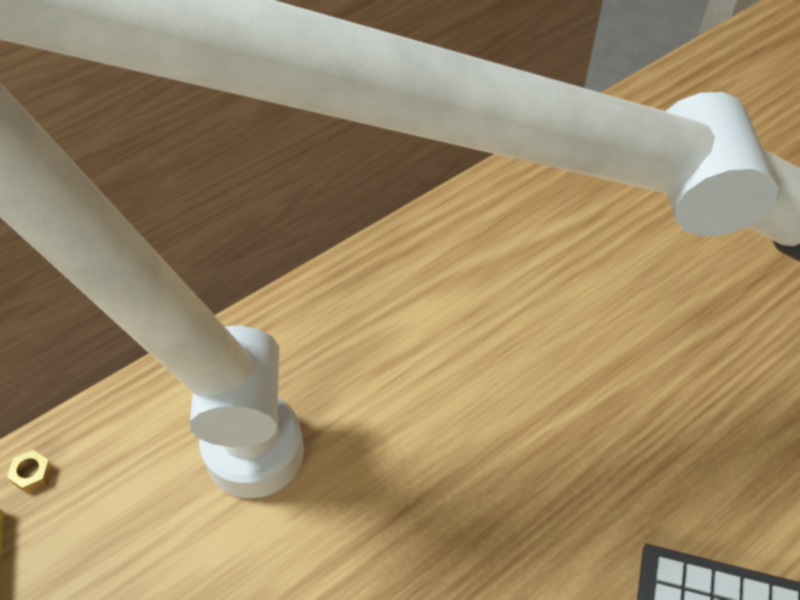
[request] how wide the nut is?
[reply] 3.2 cm
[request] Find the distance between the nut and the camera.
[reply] 66.4 cm
